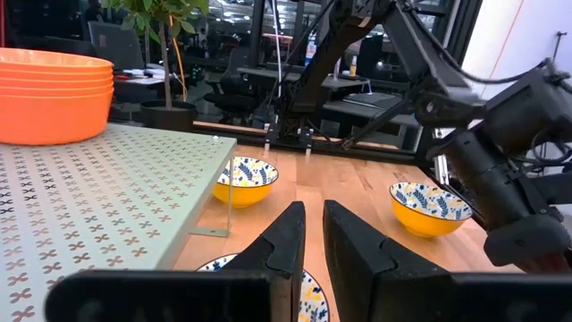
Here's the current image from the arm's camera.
[request] To grab the orange bowl seen at column 42, row 121, should the gripper move toward the right or left side of the image?
[A] right
[B] left
[reply] [B]
[request] Is it true that the orange bowl seen at column 42, row 121 is anywhere but the right half of the image?
[A] no
[B] yes
[reply] [B]
